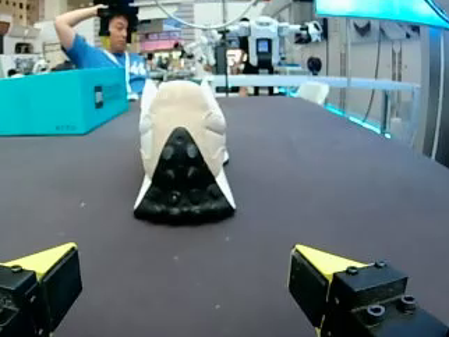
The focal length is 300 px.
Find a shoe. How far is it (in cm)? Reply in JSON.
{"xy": [184, 190], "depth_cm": 24.7}
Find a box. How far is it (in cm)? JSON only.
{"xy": [64, 102], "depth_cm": 59.2}
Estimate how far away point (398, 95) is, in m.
2.544
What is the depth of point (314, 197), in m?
0.290
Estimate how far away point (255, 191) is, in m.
0.314
